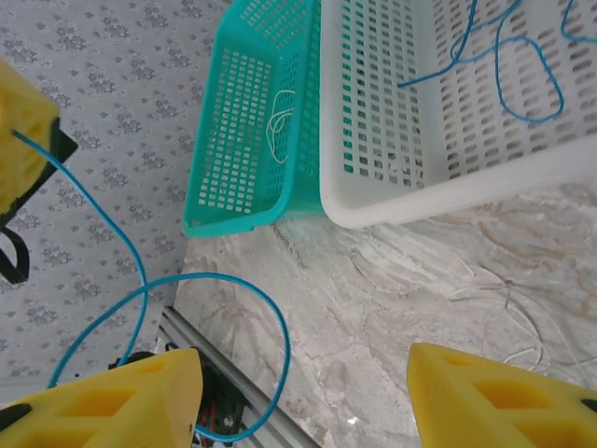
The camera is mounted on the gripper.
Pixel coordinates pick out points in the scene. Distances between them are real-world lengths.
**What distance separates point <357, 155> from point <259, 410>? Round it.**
35cm.

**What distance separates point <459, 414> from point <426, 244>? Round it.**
26cm.

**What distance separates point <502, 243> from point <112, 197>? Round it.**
72cm.

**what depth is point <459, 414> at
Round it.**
6cm.

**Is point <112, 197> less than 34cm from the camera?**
No.

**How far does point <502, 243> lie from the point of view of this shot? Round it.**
26cm.

